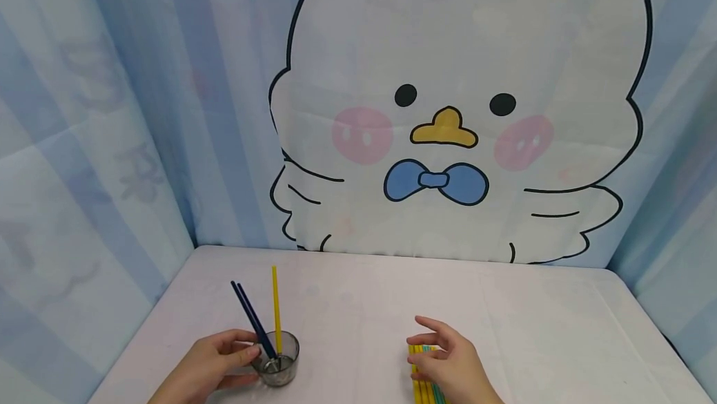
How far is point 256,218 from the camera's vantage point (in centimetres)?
71.8

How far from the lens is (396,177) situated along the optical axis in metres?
0.663

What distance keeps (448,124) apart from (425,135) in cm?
4.6

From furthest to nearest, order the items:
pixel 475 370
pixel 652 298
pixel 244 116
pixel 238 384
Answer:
pixel 652 298, pixel 244 116, pixel 238 384, pixel 475 370

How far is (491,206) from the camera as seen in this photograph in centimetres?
69.0

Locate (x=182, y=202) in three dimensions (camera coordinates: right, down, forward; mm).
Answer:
(-381, 2, 750)

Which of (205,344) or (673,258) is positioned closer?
(205,344)

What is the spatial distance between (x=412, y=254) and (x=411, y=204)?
0.155 metres

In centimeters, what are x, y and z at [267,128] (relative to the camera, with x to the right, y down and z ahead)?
(-15.8, -14.3, 60.2)

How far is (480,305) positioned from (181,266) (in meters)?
0.633

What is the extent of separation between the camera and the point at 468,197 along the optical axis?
67.2 centimetres

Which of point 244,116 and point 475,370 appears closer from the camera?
point 475,370

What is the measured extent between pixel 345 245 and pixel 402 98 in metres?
0.387

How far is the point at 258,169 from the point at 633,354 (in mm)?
788

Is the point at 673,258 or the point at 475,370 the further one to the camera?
the point at 673,258

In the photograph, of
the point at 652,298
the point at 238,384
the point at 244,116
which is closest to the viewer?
the point at 238,384

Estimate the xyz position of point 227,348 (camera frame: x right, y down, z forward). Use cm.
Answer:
(-20.2, 25.0, 52.3)

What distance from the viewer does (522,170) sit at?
2.088ft

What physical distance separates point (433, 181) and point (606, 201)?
0.351m

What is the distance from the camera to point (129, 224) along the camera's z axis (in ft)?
1.947

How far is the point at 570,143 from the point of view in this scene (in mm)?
605

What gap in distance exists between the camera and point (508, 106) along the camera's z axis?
0.546 metres

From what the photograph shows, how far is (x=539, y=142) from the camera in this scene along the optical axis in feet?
1.984
